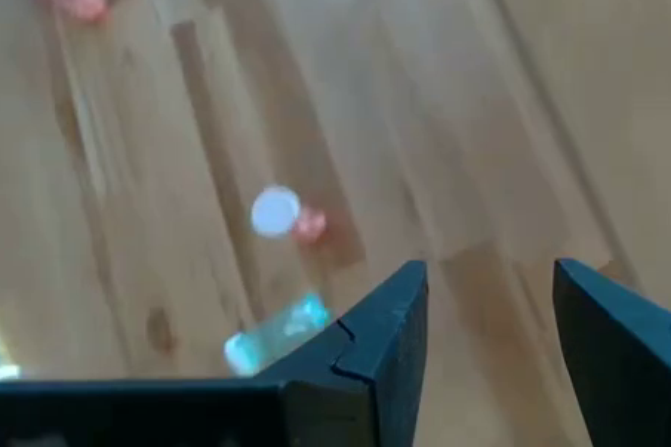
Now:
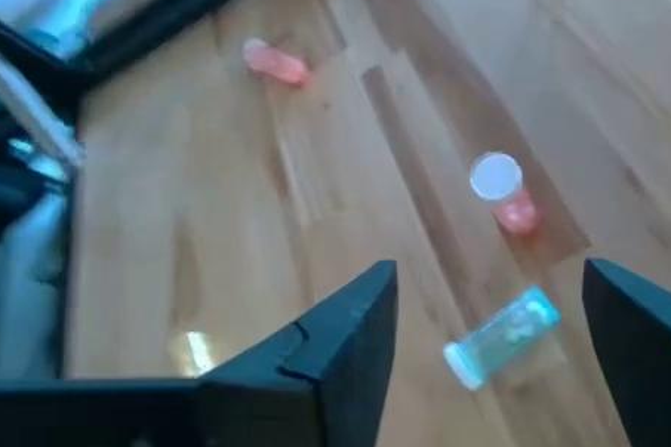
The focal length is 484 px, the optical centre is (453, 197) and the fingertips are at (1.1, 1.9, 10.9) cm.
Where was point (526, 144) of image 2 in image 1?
[326, 145]
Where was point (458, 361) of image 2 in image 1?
[238, 351]
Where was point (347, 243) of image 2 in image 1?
[145, 221]
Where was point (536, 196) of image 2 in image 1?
[328, 203]
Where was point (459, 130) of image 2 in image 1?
[267, 119]
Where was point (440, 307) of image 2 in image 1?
[231, 295]
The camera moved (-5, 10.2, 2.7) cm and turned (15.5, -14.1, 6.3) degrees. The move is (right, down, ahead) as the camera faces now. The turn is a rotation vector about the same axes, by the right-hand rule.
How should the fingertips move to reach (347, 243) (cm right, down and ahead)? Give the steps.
Same point in image 1: (145, 221)
Lens distortion: small
Without the rotation = (145, 221) rotated by (-15.5, 14.1, -6.3) degrees = (291, 373)
Shift in y = 373 − 243 = 130 px
Pixels from centre = 373 − 197 = 176 px
Depth = (focal length × move down − pixels from centre × move ahead) / shift = (484 × 10.2 − 176 × 2.7) / 130 = (4936.8 − 475.2) / 130 = 4461.6 / 130 = 34.3 cm
Right of the camera = (x − centre x) × depth / focal length = (347 − 453) × 34.3 / 484 = -7.5 cm
Down from the camera = (y − centre y) × depth / focal length = (243 − 197) × 34.3 / 484 = 3.3 cm
Offset = (right, down, depth) − fingertips = (-7.5, 3.3, 34.3) − (1.1, 1.9, 10.9) = (-8.6, 1.4, 23.4) cm
Would closing now pinch that exact spot? no
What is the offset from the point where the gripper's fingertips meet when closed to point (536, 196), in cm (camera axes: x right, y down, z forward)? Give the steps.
Same point in image 1: (328, 203)
Lens distortion: small
Without the rotation = (328, 203) rotated by (-15.5, 14.1, -6.3) degrees = (456, 343)
Shift in y = 343 − 196 = 147 px
Pixels from centre = 343 − 197 = 146 px
Depth = (focal length × move down − pixels from centre × move ahead) / shift = (484 × 10.2 − 146 × 2.7) / 147 = (4936.8 − 394.2) / 147 = 4542.6 / 147 = 30.9 cm
Right of the camera = (x − centre x) × depth / focal length = (536 − 453) × 30.9 / 484 = 5.3 cm
Down from the camera = (y − centre y) × depth / focal length = (196 − 197) × 30.9 / 484 = -0.1 cm
Offset = (right, down, depth) − fingertips = (5.3, -0.1, 30.9) − (1.1, 1.9, 10.9) = (4.2, -2.0, 20.0) cm
Would closing now pinch that exact spot? no
